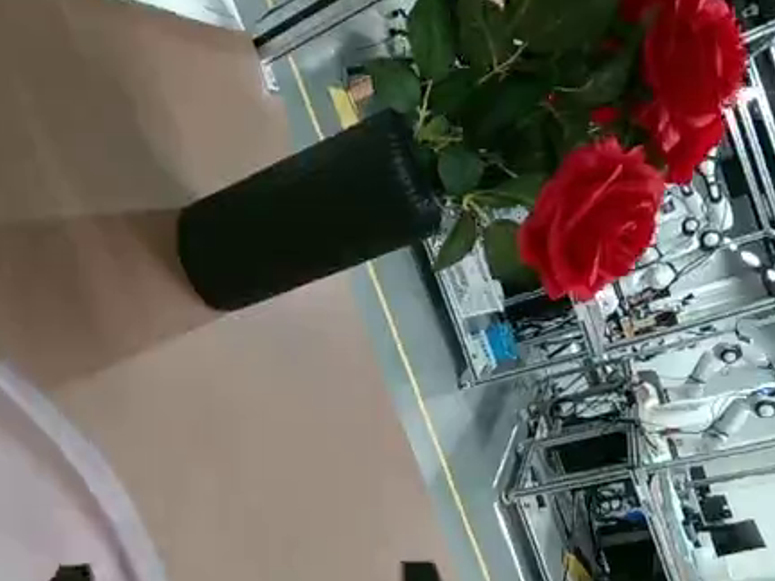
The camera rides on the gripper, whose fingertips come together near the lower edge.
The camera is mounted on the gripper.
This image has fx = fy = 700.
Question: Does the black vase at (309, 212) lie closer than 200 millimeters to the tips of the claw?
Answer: no

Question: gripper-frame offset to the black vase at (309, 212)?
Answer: right: 19 millimeters, up: 103 millimeters, forward: 355 millimeters

